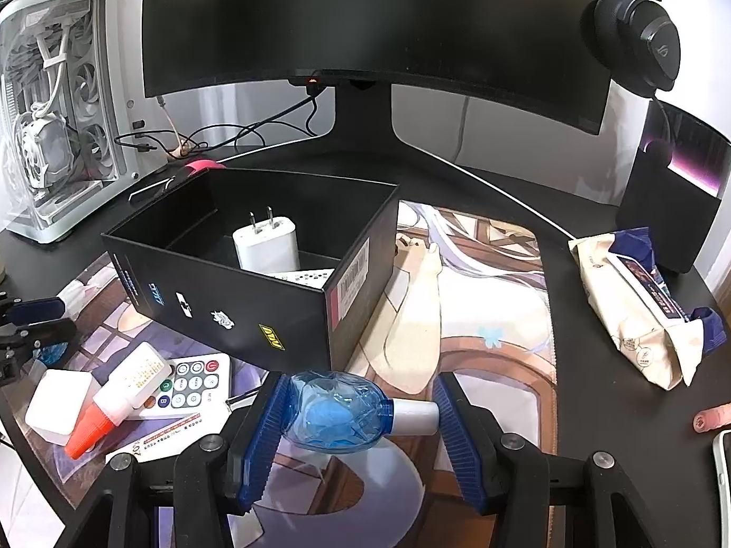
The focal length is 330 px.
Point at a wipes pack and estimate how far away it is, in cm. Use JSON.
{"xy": [638, 302], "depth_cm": 18.9}
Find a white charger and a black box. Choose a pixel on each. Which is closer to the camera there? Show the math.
White charger: at (265, 244), depth: about 20.2 cm
Black box: at (241, 302), depth: about 14.5 cm
Compare the depths: 14.5 < 20.2
Answer: black box
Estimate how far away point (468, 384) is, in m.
0.174
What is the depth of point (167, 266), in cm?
15.1
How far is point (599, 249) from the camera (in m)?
0.235
